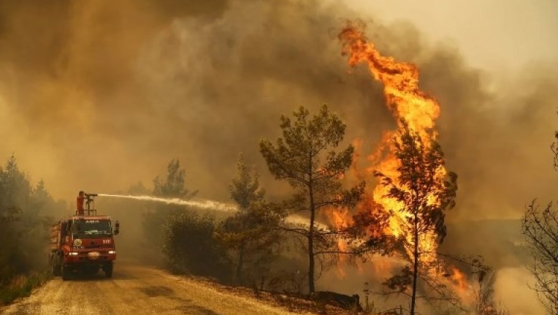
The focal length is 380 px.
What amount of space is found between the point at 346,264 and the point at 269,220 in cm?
3979

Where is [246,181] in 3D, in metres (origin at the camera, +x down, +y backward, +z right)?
(2.15, -34.00, -2.88)

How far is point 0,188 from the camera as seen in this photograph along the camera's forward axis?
201 feet

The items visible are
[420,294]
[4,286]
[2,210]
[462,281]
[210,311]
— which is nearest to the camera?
[210,311]

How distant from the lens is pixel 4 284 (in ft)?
69.2

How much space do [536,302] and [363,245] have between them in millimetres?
34420

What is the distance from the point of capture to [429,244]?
19593 mm

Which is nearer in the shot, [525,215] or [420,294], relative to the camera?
[525,215]

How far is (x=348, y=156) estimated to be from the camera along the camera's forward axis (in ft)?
63.5

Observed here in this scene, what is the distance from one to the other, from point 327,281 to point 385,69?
3267 centimetres

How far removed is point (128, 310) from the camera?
13.0 meters

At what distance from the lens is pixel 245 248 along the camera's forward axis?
2505 centimetres

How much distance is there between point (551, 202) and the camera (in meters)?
9.52

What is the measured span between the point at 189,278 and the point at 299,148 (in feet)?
36.8

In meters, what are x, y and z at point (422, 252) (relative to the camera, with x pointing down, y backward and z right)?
(3.81, -15.31, 5.75)

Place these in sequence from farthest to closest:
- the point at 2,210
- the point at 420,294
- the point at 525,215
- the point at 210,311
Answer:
the point at 2,210 > the point at 420,294 > the point at 210,311 > the point at 525,215

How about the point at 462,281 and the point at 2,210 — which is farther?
the point at 2,210

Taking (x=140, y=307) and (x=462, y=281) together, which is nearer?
(x=140, y=307)

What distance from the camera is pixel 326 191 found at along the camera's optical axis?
65.5 ft

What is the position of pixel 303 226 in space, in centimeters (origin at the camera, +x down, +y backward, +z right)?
(376, -2090, 134)

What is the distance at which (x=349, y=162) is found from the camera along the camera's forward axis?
19.4 meters

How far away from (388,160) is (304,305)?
14539 millimetres

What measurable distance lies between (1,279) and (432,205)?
84.2 ft
